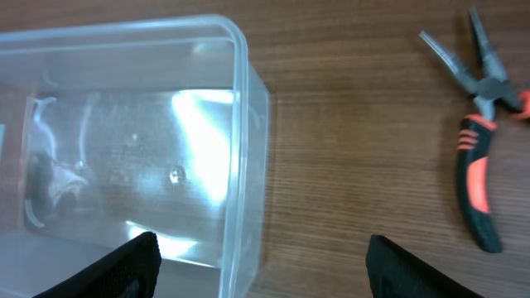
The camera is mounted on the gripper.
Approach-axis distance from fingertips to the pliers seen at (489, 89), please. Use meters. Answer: Roughly 0.113 m ahead of the tips.
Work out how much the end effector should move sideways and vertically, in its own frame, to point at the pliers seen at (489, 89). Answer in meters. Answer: Go 0.156 m right and 0.031 m up.
